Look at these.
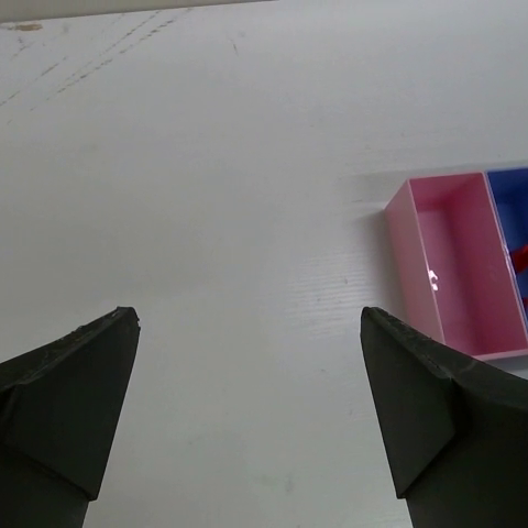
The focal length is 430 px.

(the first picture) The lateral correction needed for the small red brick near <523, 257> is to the right.
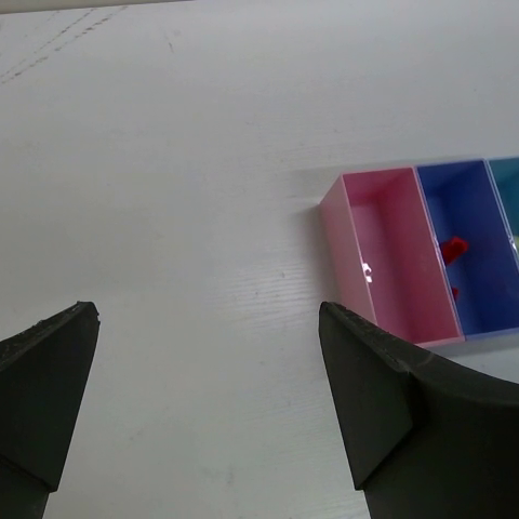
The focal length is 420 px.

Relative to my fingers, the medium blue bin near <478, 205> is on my right.
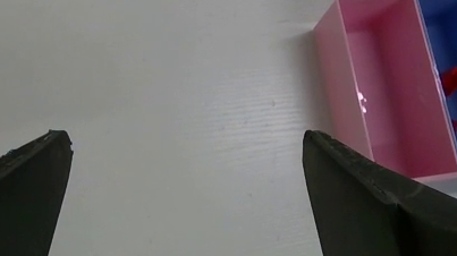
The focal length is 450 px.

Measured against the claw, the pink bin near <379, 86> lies right.
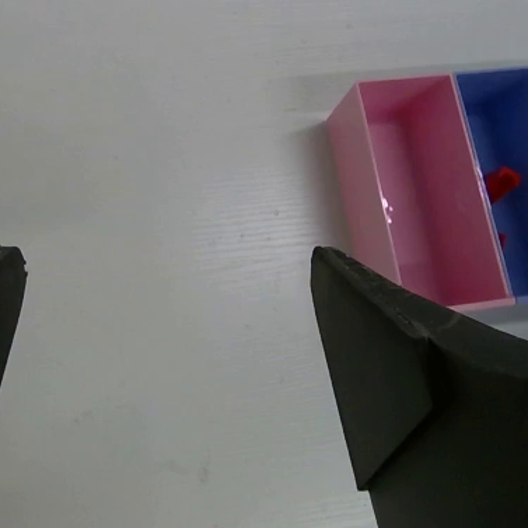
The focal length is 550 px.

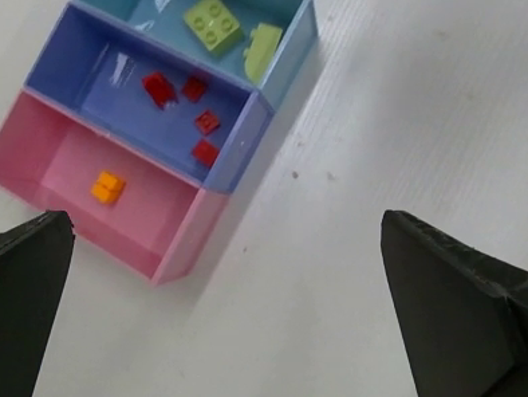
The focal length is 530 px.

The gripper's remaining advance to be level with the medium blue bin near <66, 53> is 25 centimeters.
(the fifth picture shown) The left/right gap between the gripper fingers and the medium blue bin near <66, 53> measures 13 centimeters to the left.
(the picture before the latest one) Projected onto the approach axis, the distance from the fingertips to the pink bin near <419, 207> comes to 19 centimeters.
